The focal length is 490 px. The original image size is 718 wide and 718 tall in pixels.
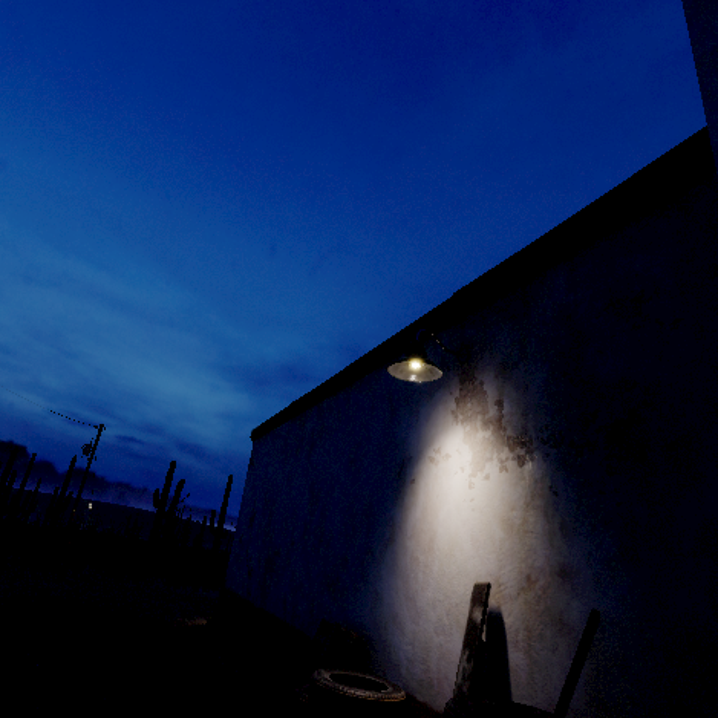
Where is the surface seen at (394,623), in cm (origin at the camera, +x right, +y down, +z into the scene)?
(30, 236, 444)

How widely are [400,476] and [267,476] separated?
5.19 meters

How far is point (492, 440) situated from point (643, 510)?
1.31 m

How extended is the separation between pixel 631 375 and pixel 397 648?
118 inches

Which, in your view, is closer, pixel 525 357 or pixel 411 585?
pixel 525 357

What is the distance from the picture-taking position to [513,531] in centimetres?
349

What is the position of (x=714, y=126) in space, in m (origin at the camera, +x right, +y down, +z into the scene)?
(0.75, -0.49, 1.10)

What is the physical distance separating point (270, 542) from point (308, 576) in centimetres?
204

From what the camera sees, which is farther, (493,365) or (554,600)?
(493,365)

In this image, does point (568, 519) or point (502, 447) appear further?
point (502, 447)

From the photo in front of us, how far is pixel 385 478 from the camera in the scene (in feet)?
17.4

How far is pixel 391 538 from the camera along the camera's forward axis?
4.87m

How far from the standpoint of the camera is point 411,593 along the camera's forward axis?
4.34 m

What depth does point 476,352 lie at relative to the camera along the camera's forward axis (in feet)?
14.6

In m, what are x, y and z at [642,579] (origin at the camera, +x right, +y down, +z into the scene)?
(1.42, 1.12, 2.64)

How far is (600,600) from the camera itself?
9.18 feet

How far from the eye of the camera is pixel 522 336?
3.96 meters

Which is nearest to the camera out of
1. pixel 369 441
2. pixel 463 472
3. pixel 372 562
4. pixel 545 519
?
pixel 545 519

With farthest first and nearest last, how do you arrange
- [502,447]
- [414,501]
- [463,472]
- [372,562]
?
[372,562]
[414,501]
[463,472]
[502,447]

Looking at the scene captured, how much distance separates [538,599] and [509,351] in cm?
179

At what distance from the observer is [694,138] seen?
2.97 metres

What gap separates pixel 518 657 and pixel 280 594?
479 centimetres

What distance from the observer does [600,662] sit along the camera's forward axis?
271 cm
